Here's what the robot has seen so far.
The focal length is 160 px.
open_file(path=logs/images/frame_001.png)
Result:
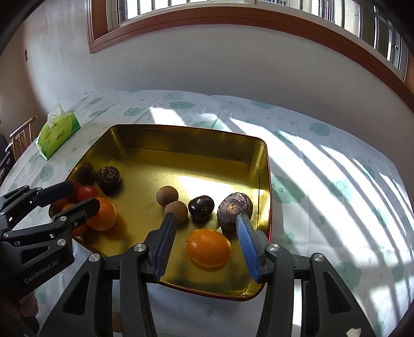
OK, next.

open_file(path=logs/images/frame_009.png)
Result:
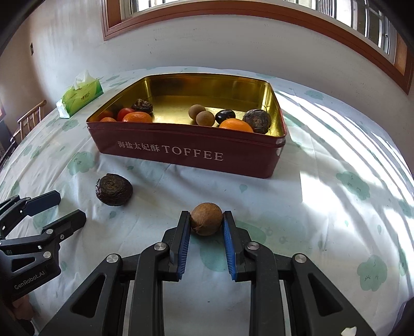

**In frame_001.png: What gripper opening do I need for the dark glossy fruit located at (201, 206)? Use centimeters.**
Roughly 2.7 cm.

